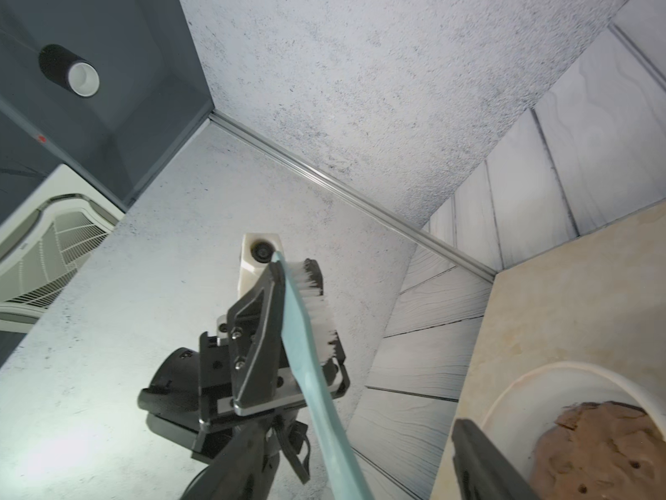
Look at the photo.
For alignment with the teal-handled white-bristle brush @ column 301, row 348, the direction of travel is left.
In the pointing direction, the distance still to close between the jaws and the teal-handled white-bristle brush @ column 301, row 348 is 34 mm.
